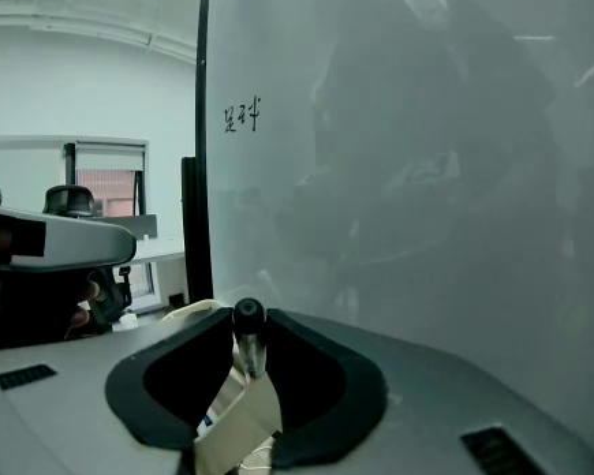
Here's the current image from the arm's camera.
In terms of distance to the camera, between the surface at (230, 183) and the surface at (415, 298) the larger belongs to the surface at (230, 183).
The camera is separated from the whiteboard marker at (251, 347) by 4.0 in.
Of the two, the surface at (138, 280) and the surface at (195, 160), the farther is the surface at (138, 280).
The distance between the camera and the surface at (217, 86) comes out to 6.5 in.
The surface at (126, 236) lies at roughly 4.0 in from the camera.
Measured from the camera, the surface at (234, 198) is 7.0 in away.
